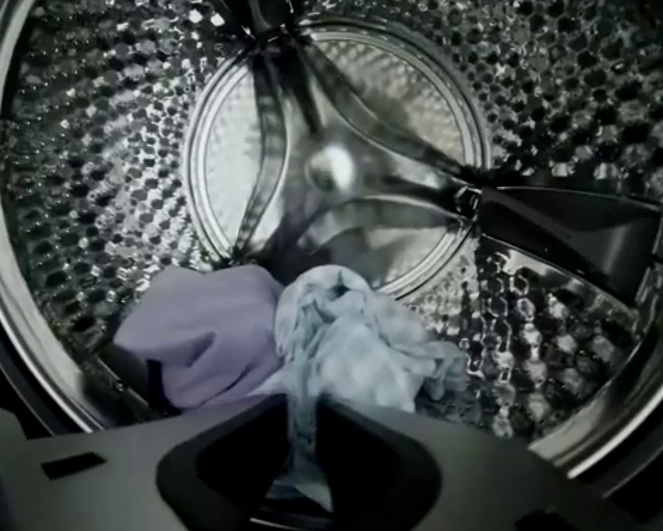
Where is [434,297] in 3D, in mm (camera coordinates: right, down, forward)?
(176, 50, 347)

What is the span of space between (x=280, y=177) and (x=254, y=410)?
0.379 metres

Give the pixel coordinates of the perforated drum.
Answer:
(548,76)

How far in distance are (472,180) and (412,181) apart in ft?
0.354

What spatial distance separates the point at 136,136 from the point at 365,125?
14.06 inches

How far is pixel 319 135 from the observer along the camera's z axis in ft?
1.166

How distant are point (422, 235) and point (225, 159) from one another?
15.26 inches

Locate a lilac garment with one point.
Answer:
[198,337]

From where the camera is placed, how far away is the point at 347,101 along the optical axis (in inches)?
12.61

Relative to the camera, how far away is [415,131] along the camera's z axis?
33.0cm

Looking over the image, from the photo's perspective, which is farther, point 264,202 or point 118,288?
point 264,202

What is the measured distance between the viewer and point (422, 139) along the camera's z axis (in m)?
0.333

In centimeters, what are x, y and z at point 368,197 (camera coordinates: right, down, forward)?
(6.7, -12.1, 37.7)

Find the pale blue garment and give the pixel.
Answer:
(358,351)

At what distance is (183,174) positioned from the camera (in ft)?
1.091

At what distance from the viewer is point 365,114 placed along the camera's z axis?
12.90 inches

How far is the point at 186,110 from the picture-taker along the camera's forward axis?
0.290 m

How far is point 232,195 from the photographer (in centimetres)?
37.4

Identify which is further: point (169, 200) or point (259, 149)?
point (259, 149)

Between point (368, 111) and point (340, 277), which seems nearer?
point (340, 277)
